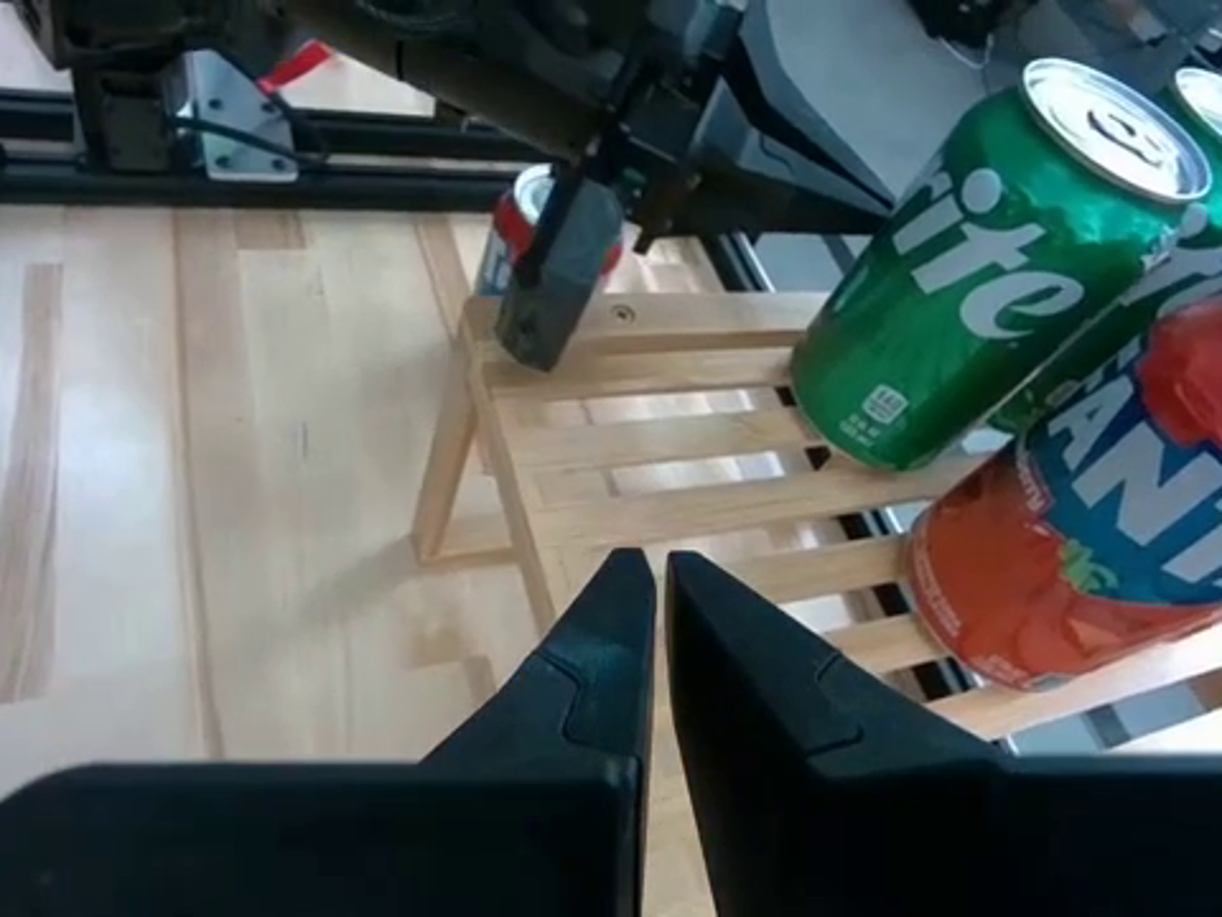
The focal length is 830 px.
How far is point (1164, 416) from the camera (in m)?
0.18
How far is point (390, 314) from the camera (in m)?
0.48
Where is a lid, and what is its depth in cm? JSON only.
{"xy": [1106, 123], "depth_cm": 20.6}
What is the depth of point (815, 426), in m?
0.28
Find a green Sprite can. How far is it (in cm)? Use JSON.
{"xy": [1034, 225], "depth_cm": 20.4}
